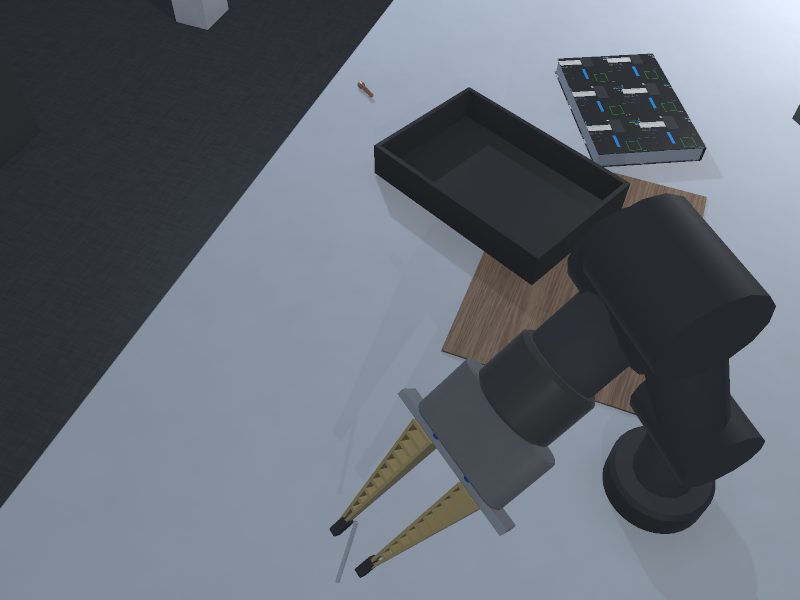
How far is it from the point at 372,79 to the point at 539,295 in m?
0.431

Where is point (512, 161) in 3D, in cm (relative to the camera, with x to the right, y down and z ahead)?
(14.1, -17.4, 94.7)

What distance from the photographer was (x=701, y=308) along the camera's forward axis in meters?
0.364

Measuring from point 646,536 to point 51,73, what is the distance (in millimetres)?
2189

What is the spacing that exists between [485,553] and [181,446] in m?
0.292

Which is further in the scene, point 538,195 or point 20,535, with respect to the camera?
point 538,195

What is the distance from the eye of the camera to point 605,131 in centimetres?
96.2

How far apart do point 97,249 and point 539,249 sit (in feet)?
4.242

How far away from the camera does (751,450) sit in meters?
0.570

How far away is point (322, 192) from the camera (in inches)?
35.93

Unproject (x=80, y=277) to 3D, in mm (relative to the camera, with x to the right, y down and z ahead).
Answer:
(-739, -52, 1745)

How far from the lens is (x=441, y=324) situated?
31.18 inches

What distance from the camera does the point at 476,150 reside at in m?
0.958

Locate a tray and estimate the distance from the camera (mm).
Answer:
(499, 182), 922 mm

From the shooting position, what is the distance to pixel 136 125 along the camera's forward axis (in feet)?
6.853

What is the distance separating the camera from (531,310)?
0.803 m

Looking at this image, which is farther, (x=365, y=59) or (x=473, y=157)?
(x=365, y=59)

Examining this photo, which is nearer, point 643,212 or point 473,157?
point 643,212
